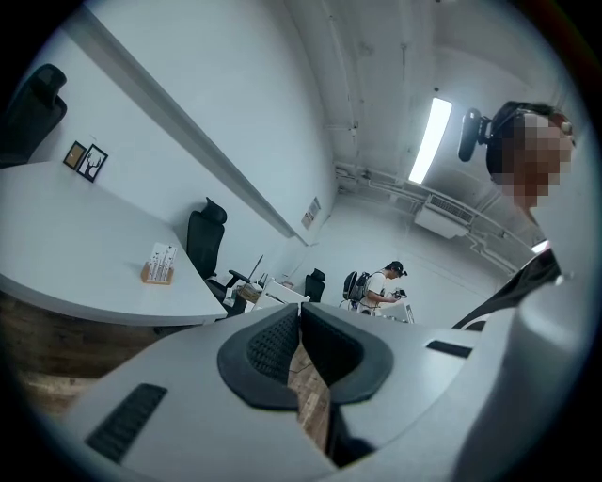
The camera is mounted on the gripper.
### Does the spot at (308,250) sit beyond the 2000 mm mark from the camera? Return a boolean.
True

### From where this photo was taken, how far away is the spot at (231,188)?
129.5 cm.

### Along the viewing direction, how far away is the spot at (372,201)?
284.8 cm.

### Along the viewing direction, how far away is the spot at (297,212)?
214.3 cm.

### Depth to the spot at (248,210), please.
157.1 cm.

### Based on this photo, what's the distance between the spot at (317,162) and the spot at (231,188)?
138.8 cm.

